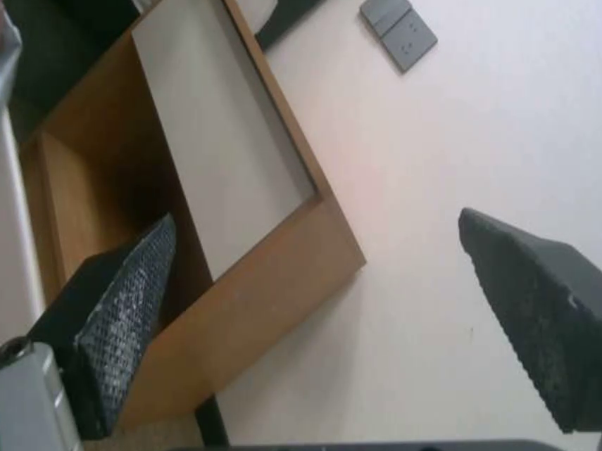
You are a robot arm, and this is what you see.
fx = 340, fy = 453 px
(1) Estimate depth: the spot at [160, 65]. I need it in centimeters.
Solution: 51.3 cm
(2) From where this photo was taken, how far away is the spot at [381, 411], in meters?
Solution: 0.629 m
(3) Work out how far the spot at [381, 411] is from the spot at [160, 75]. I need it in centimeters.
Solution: 57.2 cm
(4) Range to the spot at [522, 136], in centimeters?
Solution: 65.2 cm
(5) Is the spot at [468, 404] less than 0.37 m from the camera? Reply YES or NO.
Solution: NO
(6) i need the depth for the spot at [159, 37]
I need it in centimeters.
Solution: 52.6 cm
